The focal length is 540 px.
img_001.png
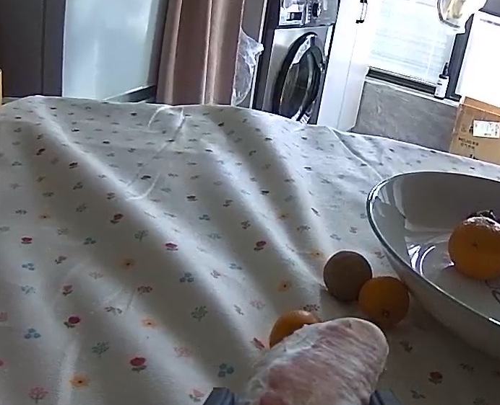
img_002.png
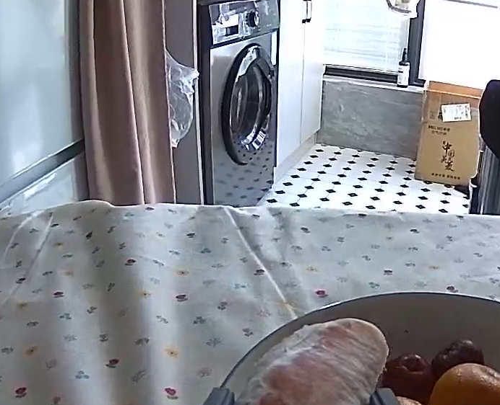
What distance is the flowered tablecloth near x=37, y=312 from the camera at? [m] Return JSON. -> {"result_m": 0.32}
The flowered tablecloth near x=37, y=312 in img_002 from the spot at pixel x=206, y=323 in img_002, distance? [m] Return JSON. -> {"result_m": 0.11}
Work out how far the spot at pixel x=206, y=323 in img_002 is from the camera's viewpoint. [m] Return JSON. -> {"result_m": 0.31}
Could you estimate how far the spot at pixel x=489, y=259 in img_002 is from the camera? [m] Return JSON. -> {"result_m": 0.37}
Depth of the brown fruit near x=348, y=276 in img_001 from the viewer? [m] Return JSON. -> {"result_m": 0.27}
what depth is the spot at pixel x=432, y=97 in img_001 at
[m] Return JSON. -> {"result_m": 2.65}
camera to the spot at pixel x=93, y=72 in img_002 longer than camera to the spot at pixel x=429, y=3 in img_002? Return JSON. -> {"result": false}
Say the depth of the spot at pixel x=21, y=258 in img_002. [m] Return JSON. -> {"result_m": 0.38}
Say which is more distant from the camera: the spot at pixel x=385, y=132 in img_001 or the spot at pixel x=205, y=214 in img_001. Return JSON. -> {"result": "spot at pixel x=385, y=132 in img_001"}
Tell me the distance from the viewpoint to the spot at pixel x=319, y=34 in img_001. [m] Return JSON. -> {"result_m": 2.03}
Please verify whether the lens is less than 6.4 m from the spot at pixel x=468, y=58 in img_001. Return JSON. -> {"result": true}
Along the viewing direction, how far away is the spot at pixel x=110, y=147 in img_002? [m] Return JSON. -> {"result_m": 1.18}
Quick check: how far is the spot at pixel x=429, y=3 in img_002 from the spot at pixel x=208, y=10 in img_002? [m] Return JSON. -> {"result_m": 1.42}
